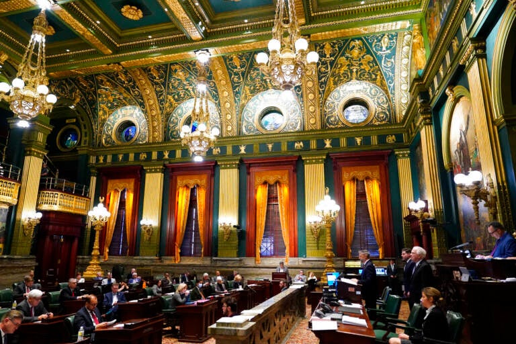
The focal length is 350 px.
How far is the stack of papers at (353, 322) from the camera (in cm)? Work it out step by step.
Edge pixels: (341, 319), (366, 323)
True span ≈ 27.6 cm
Apparent span = √((366 - 341)² + (323 - 319)²) = 25 px
Distance = focal length × true span / apparent span = 350 × 27.6 / 25 = 386.4 cm
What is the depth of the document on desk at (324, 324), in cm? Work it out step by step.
Edge pixels: (311, 325), (337, 325)
True span ≈ 25.6 cm
Apparent span = 337 - 311 = 26 px
Distance = focal length × true span / apparent span = 350 × 25.6 / 26 = 344.6 cm
